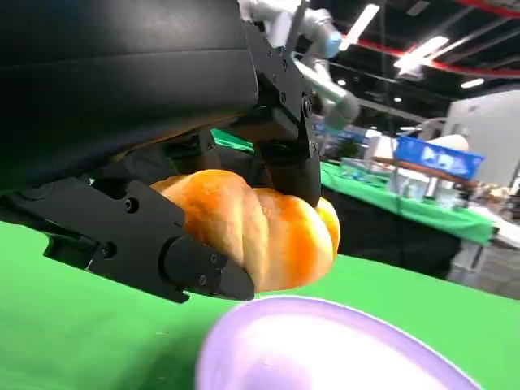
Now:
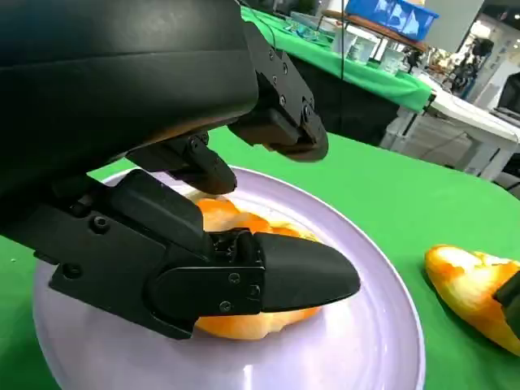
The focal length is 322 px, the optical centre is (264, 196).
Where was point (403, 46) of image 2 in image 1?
[454, 183]
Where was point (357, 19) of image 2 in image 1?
[406, 164]
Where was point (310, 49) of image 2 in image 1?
[366, 190]
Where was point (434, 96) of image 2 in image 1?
[497, 229]
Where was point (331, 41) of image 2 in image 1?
[384, 182]
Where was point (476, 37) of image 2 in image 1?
out of view
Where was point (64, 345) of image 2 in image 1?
out of view
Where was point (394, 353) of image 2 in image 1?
out of view
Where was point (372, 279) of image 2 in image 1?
out of view
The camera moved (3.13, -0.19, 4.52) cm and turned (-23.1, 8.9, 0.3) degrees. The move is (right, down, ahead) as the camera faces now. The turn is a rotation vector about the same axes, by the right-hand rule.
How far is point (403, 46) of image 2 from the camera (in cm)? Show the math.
Match in image 1: (454, 183)
Lens distortion: small
Without the rotation = (454, 183) rotated by (23.1, -8.9, -0.3) degrees = (406, 49)
Parallax in x = 406 − 403 = 3 px, too small to triangulate
Depth ≈ 88.3 cm
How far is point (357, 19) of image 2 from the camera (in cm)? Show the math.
Match in image 1: (406, 164)
Lens distortion: small
Without the rotation = (406, 164) rotated by (23.1, -8.9, -0.3) degrees = (363, 25)
Parallax in x = 363 − 357 = 6 px, too small to triangulate
Depth ≈ 85.3 cm
